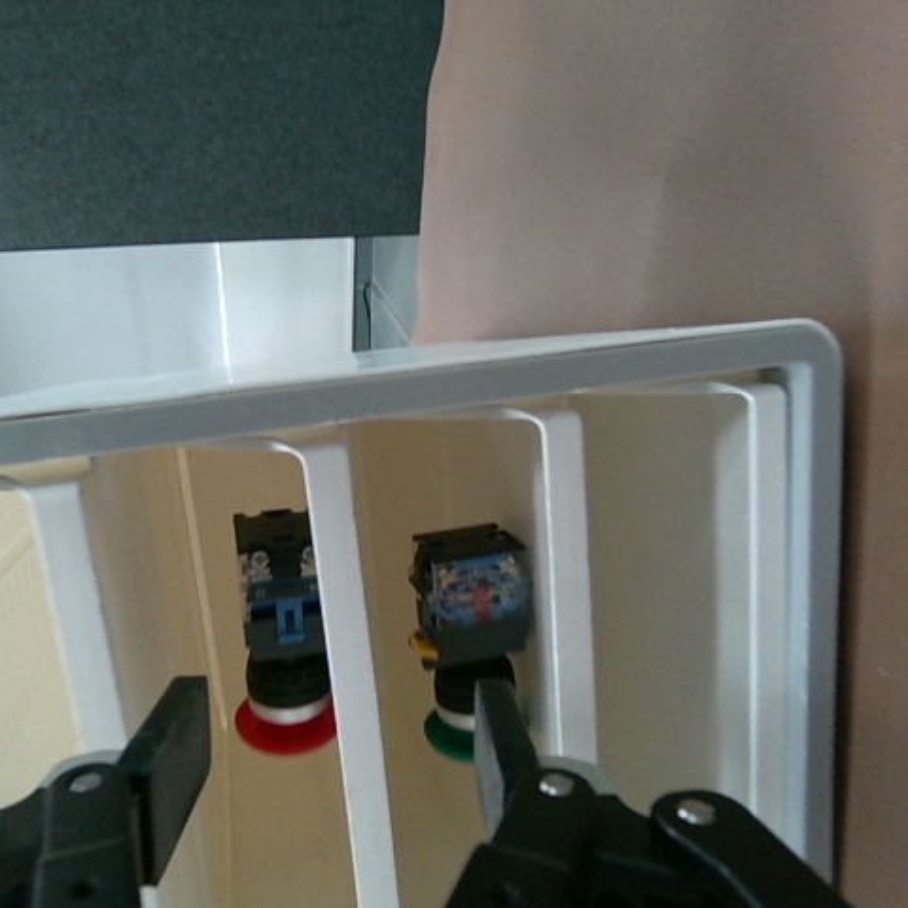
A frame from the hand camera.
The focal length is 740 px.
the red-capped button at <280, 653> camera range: 23.0 centimeters
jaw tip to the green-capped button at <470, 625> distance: 9.4 centimeters
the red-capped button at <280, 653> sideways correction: 2.2 centimeters to the left
